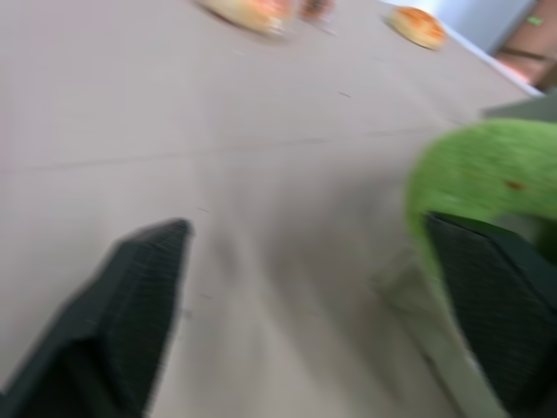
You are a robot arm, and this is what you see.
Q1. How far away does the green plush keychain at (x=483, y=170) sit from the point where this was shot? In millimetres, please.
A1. About 109 millimeters

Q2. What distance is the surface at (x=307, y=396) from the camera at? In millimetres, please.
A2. About 137 millimeters

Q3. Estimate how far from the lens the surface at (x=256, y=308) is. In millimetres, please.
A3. About 154 millimeters

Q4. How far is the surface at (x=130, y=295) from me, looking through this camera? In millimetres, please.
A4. About 65 millimeters

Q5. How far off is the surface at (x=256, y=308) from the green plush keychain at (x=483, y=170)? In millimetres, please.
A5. About 105 millimeters

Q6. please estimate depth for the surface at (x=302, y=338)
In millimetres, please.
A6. About 153 millimeters

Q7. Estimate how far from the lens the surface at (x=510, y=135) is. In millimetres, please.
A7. About 108 millimeters

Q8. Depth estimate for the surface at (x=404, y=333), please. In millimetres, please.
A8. About 174 millimeters

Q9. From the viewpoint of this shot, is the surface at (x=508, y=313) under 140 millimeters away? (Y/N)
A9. Y

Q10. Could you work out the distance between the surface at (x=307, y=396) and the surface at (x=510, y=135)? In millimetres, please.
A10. About 121 millimeters

